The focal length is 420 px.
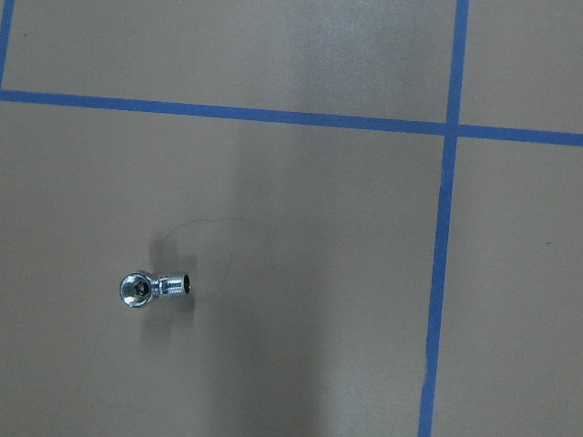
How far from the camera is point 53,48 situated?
37.9cm

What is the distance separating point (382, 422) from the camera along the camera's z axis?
337mm

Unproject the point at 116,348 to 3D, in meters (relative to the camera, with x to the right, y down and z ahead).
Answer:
(-0.149, 0.112, 0.357)

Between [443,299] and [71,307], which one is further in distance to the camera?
[71,307]

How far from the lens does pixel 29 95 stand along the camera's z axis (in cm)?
37.7

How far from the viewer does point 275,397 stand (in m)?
0.344

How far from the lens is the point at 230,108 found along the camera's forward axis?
14.30 inches

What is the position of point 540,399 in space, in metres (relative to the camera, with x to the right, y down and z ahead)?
(0.196, 0.143, 0.329)

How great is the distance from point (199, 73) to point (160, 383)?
0.268m

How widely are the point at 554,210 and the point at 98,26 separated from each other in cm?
42.1

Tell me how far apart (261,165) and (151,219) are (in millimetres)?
106

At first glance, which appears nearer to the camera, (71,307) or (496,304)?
(496,304)

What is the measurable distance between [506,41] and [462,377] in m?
0.278

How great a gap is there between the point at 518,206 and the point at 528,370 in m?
0.131

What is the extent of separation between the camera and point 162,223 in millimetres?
361

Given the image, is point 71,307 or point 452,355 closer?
point 452,355

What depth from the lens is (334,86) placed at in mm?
358

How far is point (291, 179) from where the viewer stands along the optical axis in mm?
355

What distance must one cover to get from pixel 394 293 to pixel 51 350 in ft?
0.971

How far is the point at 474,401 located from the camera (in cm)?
33.3

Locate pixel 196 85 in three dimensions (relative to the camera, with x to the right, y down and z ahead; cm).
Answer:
(-8.3, -11.5, 36.7)
